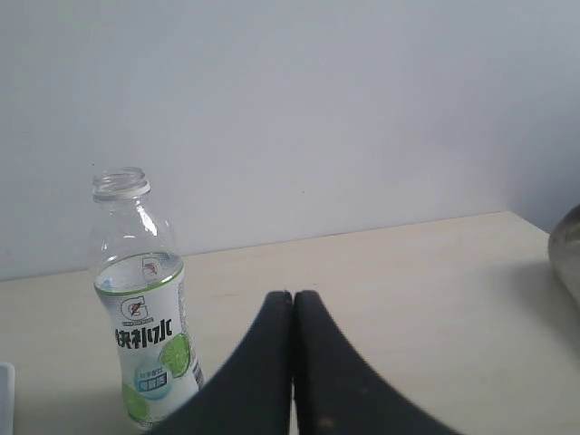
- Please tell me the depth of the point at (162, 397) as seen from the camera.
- About 37.5 centimeters from the camera.
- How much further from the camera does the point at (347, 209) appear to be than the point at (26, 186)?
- Looks like 9.9 centimeters.
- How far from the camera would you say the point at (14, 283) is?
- Looks like 68.5 centimeters.
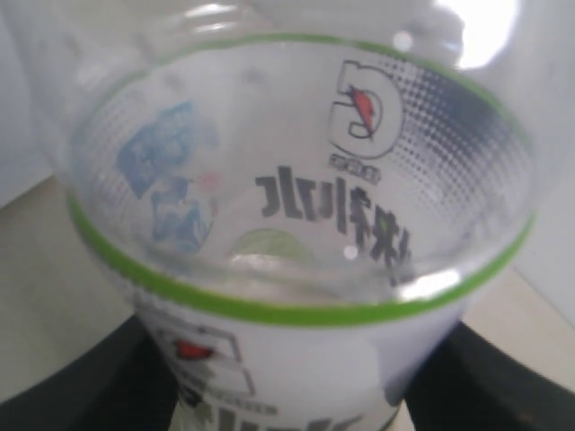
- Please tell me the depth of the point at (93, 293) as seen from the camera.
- About 18.5 centimeters from the camera.
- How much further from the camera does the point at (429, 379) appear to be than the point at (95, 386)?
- Looks like 2.2 centimeters.
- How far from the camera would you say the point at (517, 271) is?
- Looks like 40.3 centimeters.
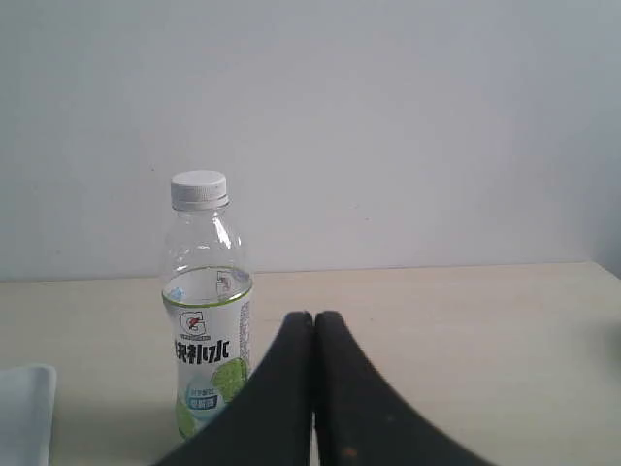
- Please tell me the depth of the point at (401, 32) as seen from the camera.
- About 59.1 centimeters from the camera.
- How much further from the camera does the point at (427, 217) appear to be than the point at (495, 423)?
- Looks like 27.7 centimeters.
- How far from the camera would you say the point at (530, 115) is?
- Looks like 64.6 centimeters.
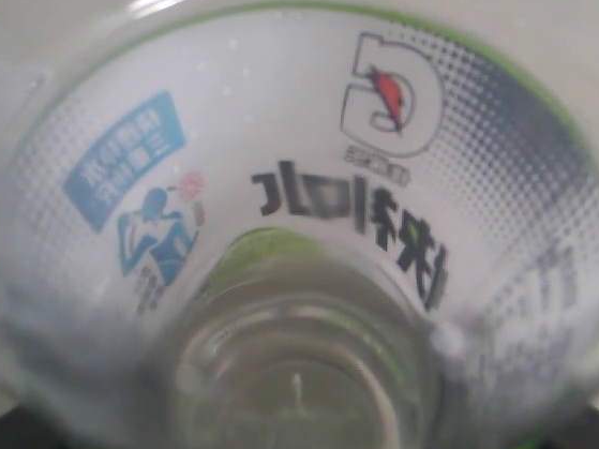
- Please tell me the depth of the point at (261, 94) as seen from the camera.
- About 31.2 centimeters from the camera.
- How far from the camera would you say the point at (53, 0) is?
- Looks like 32.3 centimeters.
